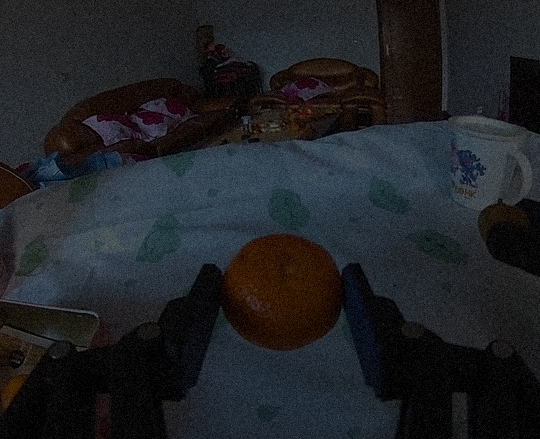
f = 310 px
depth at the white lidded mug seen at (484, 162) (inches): 10.8
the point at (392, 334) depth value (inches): 3.0
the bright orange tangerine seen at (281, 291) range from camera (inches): 4.0
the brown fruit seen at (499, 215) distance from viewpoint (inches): 4.6
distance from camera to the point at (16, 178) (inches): 35.6
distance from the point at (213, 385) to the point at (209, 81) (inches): 165.2
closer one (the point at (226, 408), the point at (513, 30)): point at (226, 408)
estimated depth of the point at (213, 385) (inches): 6.8
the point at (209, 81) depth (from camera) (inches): 150.4
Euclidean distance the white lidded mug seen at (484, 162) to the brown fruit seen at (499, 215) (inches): 8.3
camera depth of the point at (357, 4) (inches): 128.3
